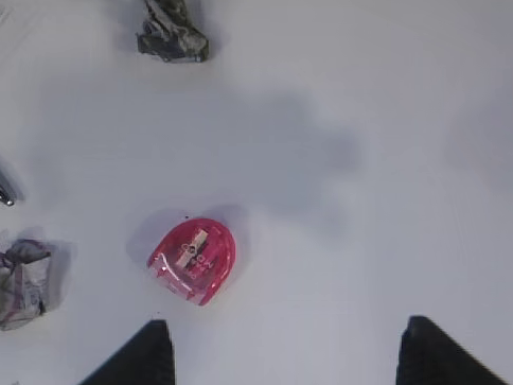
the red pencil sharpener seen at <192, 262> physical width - 4 centimetres
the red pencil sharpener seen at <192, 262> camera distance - 25 centimetres
